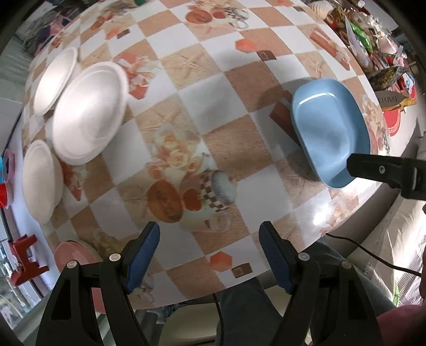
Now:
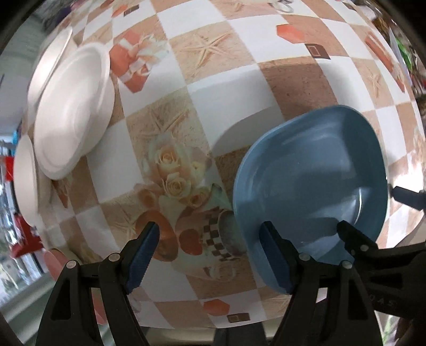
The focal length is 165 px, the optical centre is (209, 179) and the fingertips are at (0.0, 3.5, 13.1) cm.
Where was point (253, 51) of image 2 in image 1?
[219, 64]
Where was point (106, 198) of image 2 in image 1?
[121, 179]
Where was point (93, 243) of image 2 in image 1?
[107, 225]
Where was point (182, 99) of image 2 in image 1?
[176, 101]
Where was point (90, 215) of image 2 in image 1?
[105, 198]
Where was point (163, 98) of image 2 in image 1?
[162, 101]
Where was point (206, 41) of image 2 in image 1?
[187, 59]
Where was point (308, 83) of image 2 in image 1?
[260, 79]
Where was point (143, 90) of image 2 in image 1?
[146, 97]
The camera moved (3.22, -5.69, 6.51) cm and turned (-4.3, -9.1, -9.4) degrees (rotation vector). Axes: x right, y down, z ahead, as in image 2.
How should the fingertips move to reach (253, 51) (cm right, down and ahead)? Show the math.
In image 1: (219, 64)
Lens distortion: too large to triangulate
Depth by eye: about 11.8 cm
Right of the camera: about 4.2 cm
Down from the camera: about -12.3 cm
Offset = (right, down, depth) - fingertips = (4.2, -12.3, 11.8) - (0.0, 3.5, 13.1) = (4.2, -15.8, -1.3) cm
Between the fingers? no
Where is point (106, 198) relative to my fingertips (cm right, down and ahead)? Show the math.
In image 1: (121, 179)
Lens distortion: too large to triangulate
Depth by eye: about 15.9 cm
Right of the camera: about -11.7 cm
Down from the camera: about 2.1 cm
Offset = (right, down, depth) - fingertips = (-11.7, 2.1, 15.9) - (0.0, 3.5, 13.1) = (-11.7, -1.4, 2.8) cm
Between the fingers? no
